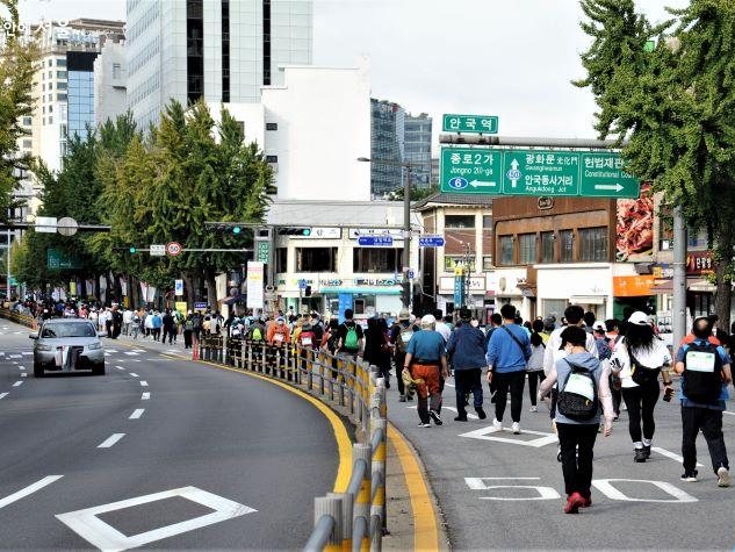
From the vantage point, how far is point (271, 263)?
55.4m

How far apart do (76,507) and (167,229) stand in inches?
2449

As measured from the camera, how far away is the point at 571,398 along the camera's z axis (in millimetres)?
10634

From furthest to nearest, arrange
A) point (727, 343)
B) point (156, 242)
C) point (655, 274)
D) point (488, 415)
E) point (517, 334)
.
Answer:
1. point (156, 242)
2. point (655, 274)
3. point (727, 343)
4. point (488, 415)
5. point (517, 334)

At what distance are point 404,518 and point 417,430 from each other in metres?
8.00

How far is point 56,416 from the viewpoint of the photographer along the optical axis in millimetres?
21888

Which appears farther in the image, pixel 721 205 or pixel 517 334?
pixel 721 205

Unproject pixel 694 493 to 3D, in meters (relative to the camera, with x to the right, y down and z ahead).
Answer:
(3.13, 2.07, 11.84)

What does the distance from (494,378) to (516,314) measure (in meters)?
1.10

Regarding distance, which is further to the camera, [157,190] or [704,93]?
[157,190]

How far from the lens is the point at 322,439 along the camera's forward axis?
16.9m

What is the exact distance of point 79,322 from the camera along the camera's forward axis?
37.5m

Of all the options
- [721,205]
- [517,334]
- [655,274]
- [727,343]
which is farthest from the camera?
[655,274]

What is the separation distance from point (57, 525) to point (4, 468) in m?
4.45

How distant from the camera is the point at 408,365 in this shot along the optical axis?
18688 mm

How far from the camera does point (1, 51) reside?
119 ft

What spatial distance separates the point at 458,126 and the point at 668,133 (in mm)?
4935

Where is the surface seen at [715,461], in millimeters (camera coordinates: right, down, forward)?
(3470, 1851, 12345)

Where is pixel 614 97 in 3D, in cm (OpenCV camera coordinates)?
(592, -428, 2966)

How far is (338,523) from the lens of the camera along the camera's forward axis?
4473mm

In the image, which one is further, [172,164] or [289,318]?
[172,164]

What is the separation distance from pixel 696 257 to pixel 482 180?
1862cm

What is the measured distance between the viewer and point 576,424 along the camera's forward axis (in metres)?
10.6
